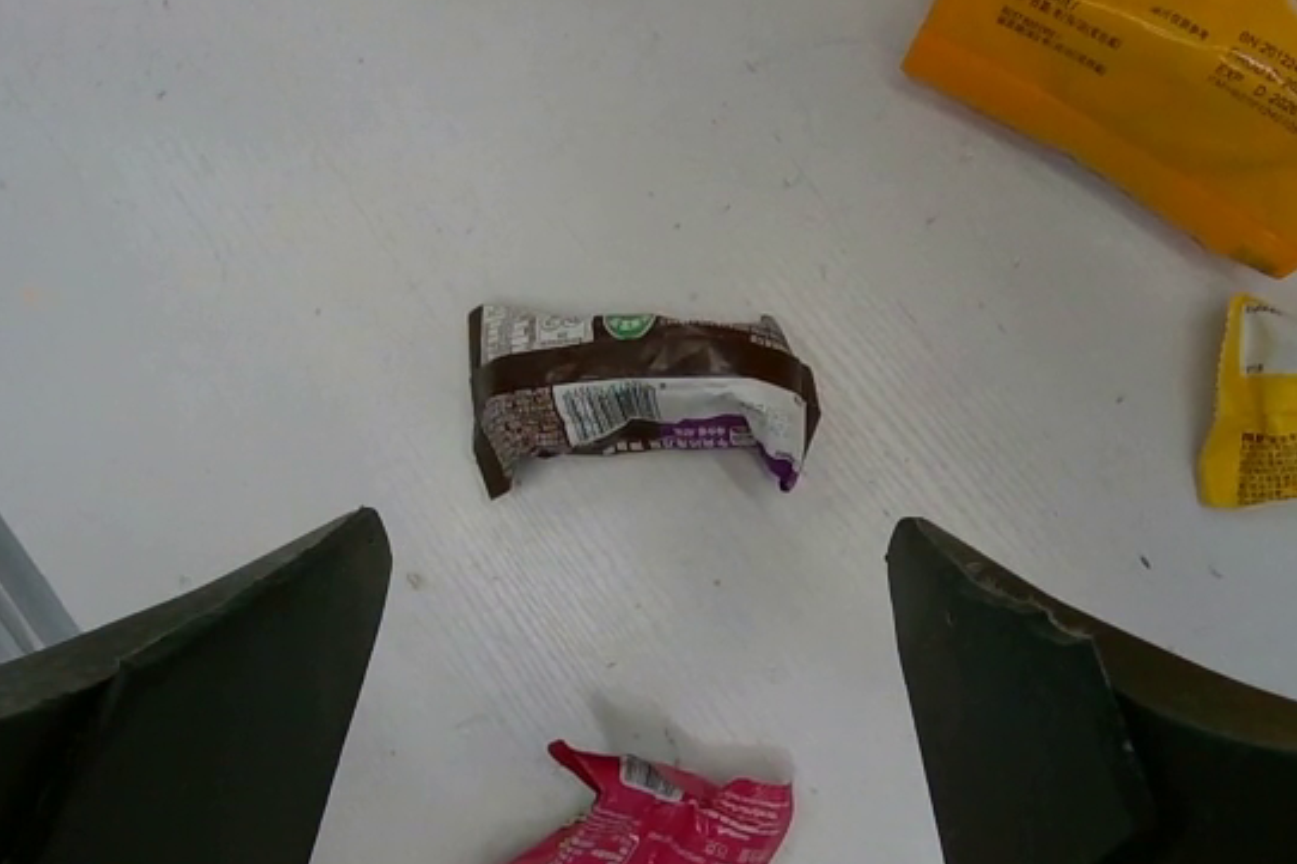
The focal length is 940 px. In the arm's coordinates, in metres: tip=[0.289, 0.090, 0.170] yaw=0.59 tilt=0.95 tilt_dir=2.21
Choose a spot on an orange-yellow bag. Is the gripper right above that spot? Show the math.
Orange-yellow bag: at (1204, 20)
Where the gripper would land: (685, 516)
Offset right in the image ≈ 0.134 m
Offset up in the image ≈ 0.129 m
Image right, in the arm's axes = (cos(yaw), sin(yaw)) = (cos(0.59), sin(0.59)) = (0.831, 0.556)
Image up, in the arm's axes = (-sin(yaw), cos(yaw)) = (-0.556, 0.831)
Move = offset right * image right + offset up * image up = 0.134 * (0.831, 0.556) + 0.129 * (-0.556, 0.831) = (0.040, 0.182) m
Target = tip + move = (0.289, 0.090) + (0.040, 0.182) = (0.329, 0.272) m
Length of the move = sqrt(0.040^2 + 0.182^2) = 0.186 m
Lined up (within 0.02 m)? 0.186 >= 0.02, so no
